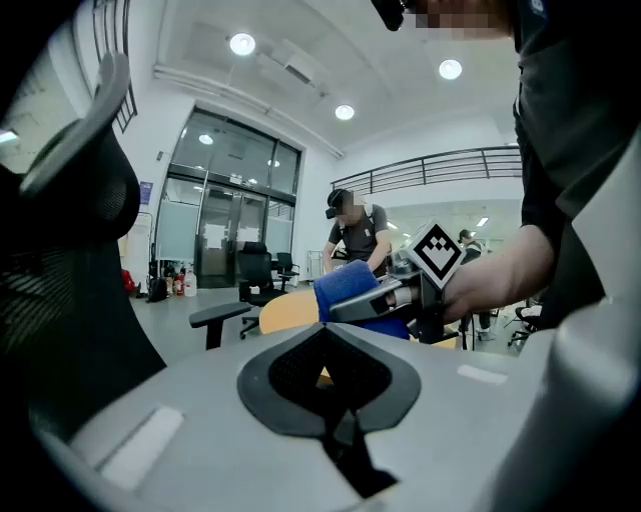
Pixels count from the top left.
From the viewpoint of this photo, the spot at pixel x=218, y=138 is 281.7 cm away.
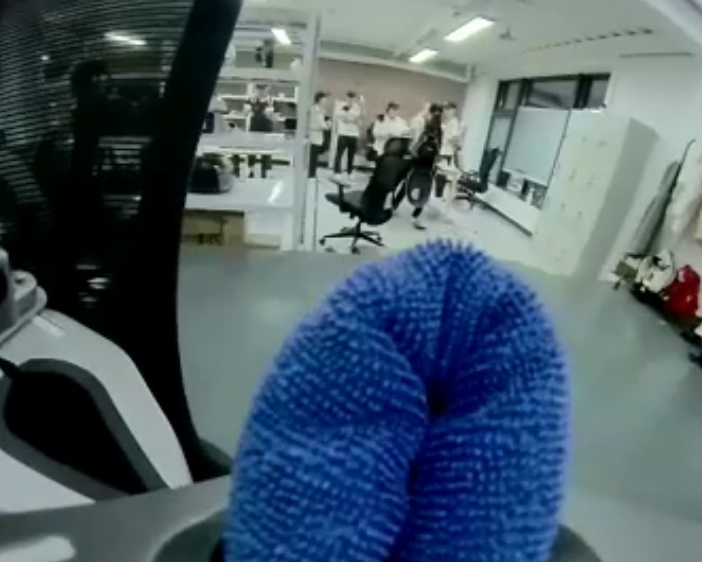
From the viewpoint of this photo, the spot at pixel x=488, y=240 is 401.6 cm away.
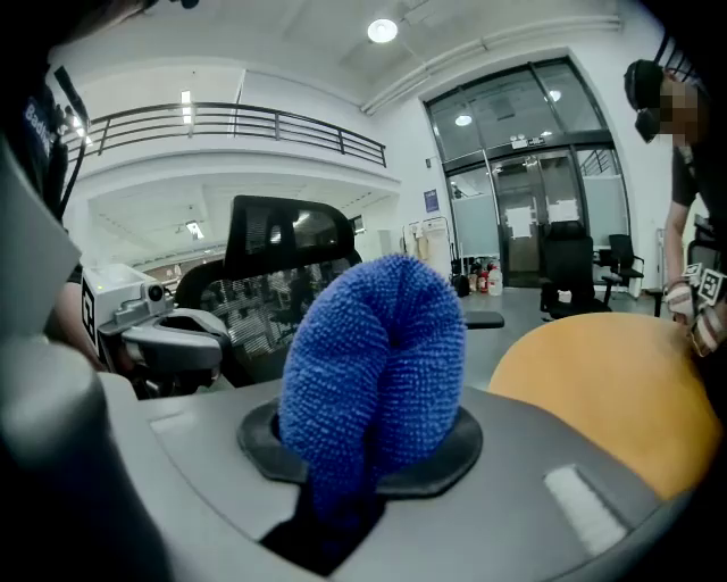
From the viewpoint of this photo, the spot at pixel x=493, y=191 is 249.9 cm away.
